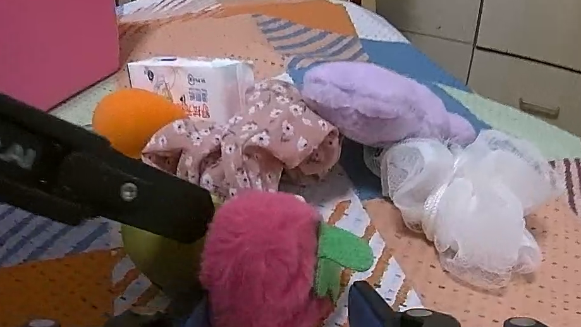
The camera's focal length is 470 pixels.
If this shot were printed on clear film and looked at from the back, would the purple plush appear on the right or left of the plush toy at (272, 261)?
left
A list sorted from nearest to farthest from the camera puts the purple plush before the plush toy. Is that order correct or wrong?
wrong
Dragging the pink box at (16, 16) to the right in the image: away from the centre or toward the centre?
toward the centre
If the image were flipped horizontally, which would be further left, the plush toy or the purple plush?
the purple plush
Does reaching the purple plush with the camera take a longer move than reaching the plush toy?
yes
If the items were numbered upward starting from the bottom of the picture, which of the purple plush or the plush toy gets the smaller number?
the plush toy
